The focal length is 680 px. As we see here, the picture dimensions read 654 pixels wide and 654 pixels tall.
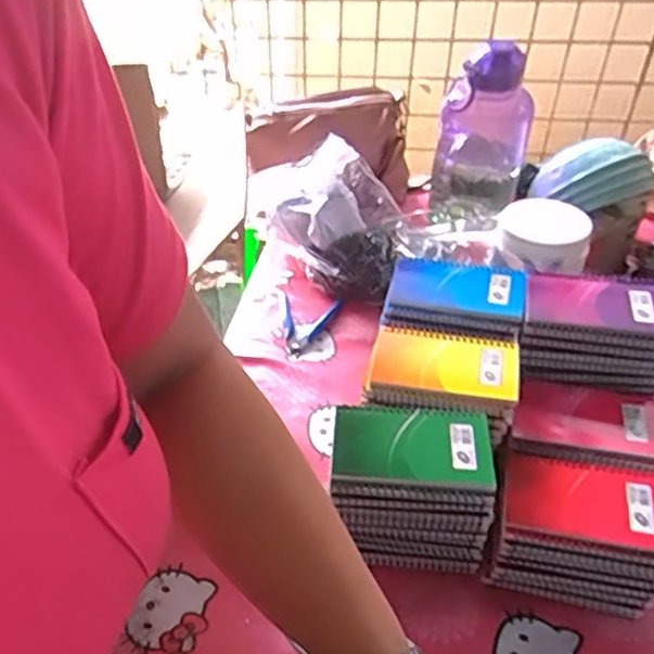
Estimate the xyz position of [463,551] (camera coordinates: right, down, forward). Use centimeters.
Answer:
(12.0, 20.0, 59.3)

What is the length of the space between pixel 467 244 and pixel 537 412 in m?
0.261

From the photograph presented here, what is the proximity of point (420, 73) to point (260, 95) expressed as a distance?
0.820ft

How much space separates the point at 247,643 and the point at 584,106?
0.944 metres

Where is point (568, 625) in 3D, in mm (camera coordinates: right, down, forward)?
(206, 257, 575)

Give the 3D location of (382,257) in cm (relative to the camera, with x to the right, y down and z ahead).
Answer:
(6.7, -8.2, 90.0)

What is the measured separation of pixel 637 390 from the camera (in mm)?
697

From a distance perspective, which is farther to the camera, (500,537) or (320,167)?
(320,167)

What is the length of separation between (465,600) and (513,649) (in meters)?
0.057

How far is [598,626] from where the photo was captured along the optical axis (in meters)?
0.573

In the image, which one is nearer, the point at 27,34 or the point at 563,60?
the point at 27,34

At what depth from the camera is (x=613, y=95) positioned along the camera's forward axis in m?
1.118

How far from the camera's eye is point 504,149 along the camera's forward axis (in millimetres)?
1048

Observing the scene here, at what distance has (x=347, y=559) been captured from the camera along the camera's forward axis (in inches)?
14.55

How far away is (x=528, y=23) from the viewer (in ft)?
3.484

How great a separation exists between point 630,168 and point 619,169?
1.4 cm

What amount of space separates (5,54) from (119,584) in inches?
7.41

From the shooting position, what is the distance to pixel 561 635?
0.569m

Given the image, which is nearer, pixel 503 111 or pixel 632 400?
pixel 632 400

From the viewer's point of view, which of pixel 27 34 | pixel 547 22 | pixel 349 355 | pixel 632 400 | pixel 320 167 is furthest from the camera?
pixel 547 22

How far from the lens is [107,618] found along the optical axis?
0.252 m

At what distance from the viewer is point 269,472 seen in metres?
0.376

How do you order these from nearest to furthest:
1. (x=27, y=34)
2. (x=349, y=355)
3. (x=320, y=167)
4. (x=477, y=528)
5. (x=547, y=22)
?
(x=27, y=34) → (x=477, y=528) → (x=349, y=355) → (x=320, y=167) → (x=547, y=22)
